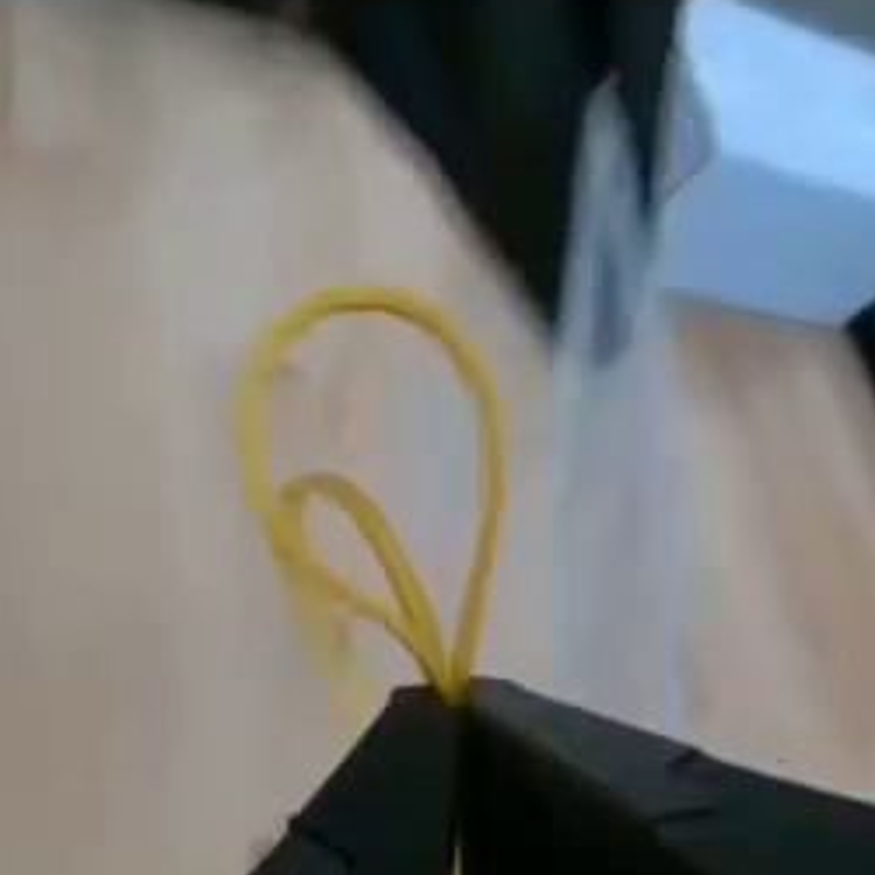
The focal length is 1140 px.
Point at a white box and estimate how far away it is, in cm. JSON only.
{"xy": [806, 187], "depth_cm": 45.0}
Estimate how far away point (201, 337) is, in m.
0.368
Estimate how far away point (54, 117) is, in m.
0.384
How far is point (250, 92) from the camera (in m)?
0.436
